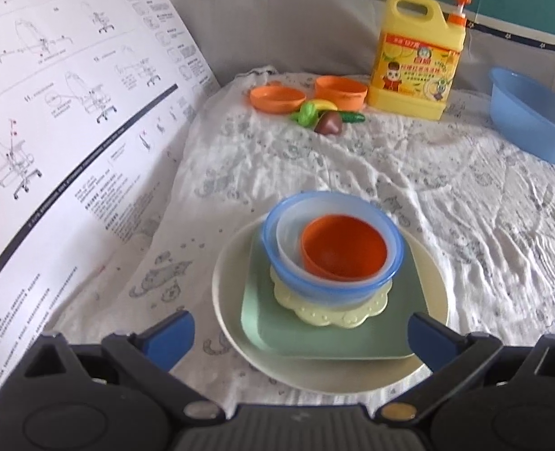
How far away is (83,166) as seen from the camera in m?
0.324

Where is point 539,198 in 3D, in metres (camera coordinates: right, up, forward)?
(0.414, 0.046, 0.410)

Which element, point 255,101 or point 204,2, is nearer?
point 255,101

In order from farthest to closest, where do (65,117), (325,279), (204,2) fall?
(204,2) > (65,117) > (325,279)

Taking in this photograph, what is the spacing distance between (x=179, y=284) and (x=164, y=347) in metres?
0.170

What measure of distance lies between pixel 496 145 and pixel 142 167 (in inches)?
23.30

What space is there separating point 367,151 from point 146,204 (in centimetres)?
30.1

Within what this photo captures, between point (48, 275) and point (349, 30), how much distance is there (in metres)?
0.681

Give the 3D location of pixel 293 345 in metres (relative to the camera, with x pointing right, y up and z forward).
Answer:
(0.010, -0.084, 0.225)

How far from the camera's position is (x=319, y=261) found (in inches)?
9.76

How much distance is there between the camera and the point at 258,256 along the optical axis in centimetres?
28.1

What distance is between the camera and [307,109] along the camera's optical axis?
47.0 cm

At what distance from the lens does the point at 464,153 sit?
0.474 m

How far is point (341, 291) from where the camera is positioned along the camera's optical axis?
21.2cm

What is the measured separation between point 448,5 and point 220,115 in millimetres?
543

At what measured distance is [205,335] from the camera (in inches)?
9.34

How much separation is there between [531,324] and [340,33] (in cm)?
63.9

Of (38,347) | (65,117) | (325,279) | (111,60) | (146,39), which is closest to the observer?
(38,347)

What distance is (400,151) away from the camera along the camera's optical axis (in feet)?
1.483

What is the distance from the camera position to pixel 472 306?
0.261m

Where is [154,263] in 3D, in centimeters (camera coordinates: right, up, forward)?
(-11.4, -3.4, 29.3)

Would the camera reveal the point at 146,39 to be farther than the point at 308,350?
Yes

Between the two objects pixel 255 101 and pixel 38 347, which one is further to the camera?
pixel 255 101
